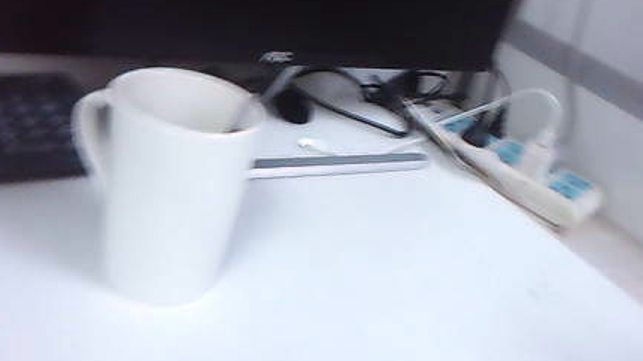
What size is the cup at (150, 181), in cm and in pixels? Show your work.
Real size: about 13.8 cm
Edge pixels: (117, 292), (184, 69)
Size in the image = sqrt((184 - 117)^2 + (292 - 69)^2) = 233 px
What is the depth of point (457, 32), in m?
0.67
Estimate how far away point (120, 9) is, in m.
0.48
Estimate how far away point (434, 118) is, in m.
0.83
